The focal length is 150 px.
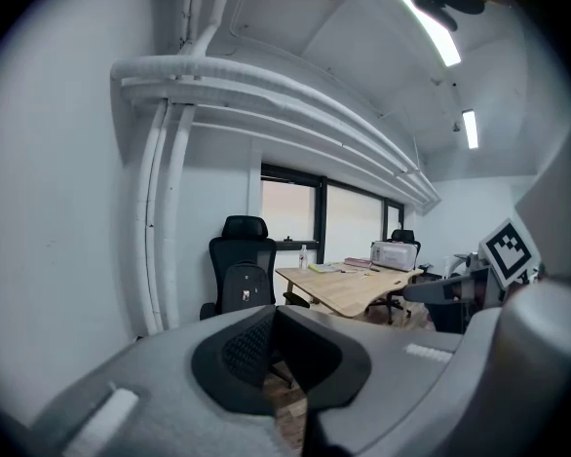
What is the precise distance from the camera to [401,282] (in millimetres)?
954

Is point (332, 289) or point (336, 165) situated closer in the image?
point (332, 289)

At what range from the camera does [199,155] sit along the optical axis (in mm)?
1009

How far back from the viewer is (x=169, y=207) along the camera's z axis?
2.440 ft

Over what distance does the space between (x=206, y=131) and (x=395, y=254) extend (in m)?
2.094

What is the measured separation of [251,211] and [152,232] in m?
0.752

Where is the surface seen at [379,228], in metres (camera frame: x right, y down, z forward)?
(1.876, -0.012, 2.692)

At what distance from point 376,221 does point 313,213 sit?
156.3cm

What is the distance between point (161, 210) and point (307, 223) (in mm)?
1555

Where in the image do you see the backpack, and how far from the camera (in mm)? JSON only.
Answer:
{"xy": [244, 285], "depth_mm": 946}

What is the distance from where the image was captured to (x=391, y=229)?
2928 mm

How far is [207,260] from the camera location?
105.9 cm

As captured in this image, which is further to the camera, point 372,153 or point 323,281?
point 372,153

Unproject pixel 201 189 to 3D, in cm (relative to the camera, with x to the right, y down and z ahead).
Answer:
(-65.4, -31.2, 103.1)

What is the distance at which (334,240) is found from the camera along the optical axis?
2068mm

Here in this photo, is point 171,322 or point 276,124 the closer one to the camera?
point 171,322

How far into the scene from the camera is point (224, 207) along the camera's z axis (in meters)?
1.121

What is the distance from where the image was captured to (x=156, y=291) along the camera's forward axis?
2.335ft
